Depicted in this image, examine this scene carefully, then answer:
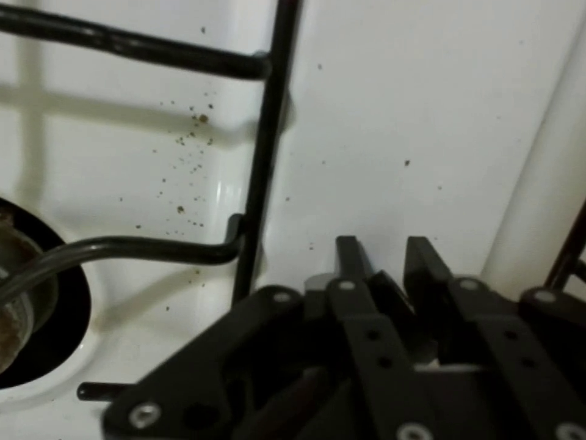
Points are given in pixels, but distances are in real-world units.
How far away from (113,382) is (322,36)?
18.6cm

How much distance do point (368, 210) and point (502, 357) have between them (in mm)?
92

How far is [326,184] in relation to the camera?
16.9 centimetres

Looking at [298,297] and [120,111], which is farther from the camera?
[120,111]

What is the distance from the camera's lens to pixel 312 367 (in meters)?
0.123

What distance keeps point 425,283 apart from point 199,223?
98mm

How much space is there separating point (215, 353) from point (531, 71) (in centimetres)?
14.6

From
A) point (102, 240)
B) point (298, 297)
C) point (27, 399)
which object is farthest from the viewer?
point (27, 399)

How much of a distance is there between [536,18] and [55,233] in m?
0.201

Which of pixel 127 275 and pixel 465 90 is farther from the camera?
pixel 127 275

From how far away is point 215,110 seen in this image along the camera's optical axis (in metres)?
0.173

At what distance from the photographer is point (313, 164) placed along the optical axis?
16.5 cm

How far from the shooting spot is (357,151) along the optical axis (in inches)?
6.50

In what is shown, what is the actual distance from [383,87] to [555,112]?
0.068 meters

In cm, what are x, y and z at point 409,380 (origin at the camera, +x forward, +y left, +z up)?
(8.2, -2.1, -3.0)

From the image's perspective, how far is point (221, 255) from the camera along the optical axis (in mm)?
154

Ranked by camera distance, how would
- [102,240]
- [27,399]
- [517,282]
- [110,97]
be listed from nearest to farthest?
[102,240], [110,97], [517,282], [27,399]

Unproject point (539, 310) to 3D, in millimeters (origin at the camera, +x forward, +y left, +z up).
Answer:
(114, -63, -23)

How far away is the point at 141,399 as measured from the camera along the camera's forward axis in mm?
85

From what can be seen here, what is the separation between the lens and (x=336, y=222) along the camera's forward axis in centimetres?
17.5

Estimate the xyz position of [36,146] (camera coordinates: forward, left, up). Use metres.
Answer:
(0.171, 0.097, 0.028)

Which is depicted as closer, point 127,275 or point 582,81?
point 582,81

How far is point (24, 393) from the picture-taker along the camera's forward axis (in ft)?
0.710
